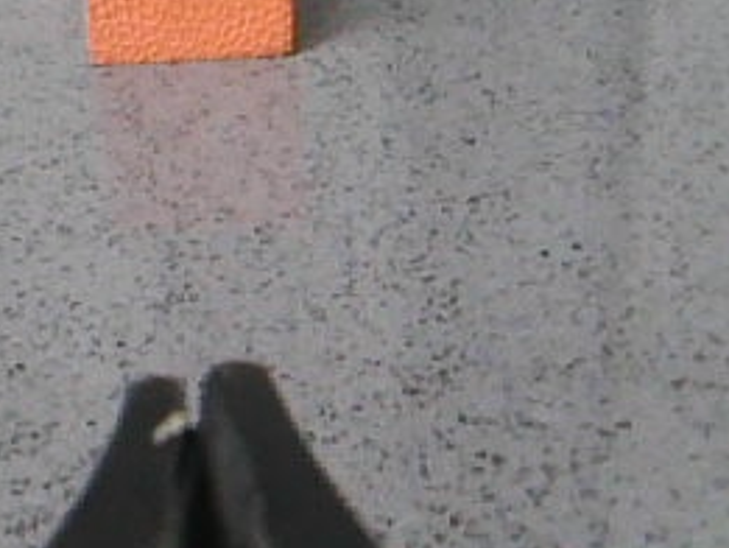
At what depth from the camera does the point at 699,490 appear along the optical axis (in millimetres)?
250

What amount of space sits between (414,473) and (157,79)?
0.550 feet

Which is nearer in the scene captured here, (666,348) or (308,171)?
(666,348)

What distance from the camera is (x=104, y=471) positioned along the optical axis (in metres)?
0.095

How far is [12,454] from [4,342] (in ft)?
0.109

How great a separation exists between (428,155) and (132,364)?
10.2cm

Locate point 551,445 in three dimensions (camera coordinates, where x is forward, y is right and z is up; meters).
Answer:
(0.258, 0.033, -0.030)

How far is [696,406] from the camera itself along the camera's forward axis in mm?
267

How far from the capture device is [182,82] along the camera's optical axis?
37.6 cm

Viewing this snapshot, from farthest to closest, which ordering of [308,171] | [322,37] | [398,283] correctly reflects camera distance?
[322,37]
[308,171]
[398,283]

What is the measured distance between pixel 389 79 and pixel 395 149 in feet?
0.124

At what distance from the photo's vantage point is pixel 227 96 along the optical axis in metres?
0.368

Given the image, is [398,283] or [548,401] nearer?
[548,401]

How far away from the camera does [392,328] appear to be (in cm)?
28.6

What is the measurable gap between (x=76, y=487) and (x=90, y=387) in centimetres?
2.7

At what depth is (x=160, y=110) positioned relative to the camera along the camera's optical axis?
363 mm

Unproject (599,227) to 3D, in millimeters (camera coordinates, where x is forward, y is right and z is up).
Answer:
(314, 51, 11)

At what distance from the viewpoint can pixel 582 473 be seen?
0.830 feet

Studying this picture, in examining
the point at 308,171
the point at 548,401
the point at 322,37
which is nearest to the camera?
the point at 548,401

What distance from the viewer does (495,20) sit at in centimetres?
40.3

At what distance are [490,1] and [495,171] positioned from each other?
98mm

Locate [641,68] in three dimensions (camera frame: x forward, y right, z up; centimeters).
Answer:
(37.6, 7.3, 5.5)
